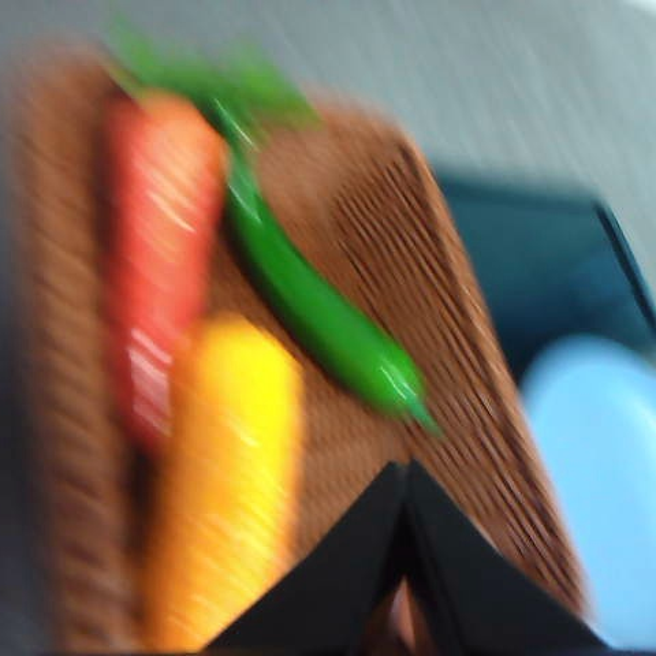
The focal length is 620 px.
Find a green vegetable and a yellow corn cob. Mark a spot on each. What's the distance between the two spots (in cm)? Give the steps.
Green vegetable: pixel (358, 354), depth: about 28.9 cm
Yellow corn cob: pixel (219, 532), depth: about 20.5 cm
Difference across the image: about 6.7 cm
Depth difference = 28.9 - 20.5 = 8.4 cm
Straight-line distance = sqrt(difference across the image^2 + depth difference^2) = sqrt(6.7^2 + 8.4^2) = 10.7 cm
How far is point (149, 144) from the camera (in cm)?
24.7
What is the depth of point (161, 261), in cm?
25.0
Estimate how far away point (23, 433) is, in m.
0.24
